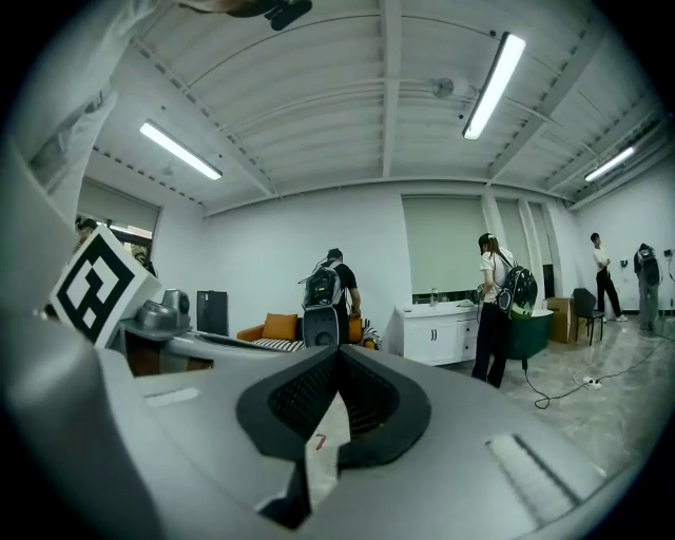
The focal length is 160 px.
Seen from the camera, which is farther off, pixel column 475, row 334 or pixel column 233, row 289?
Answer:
pixel column 233, row 289
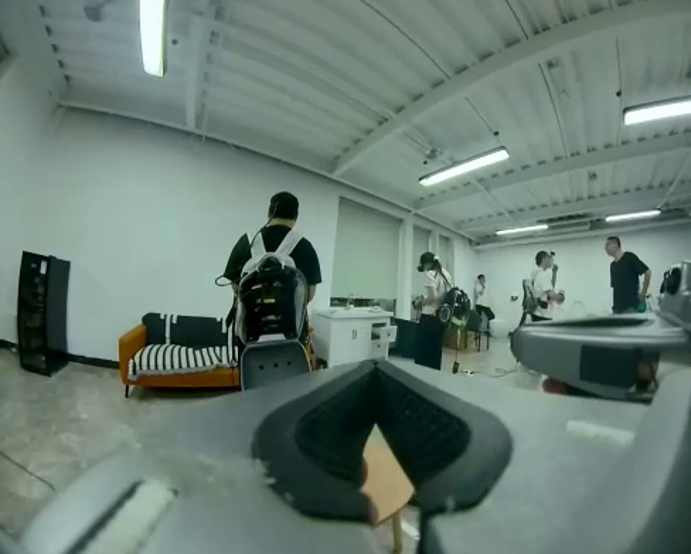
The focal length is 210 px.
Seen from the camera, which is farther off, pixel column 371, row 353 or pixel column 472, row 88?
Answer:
pixel column 371, row 353
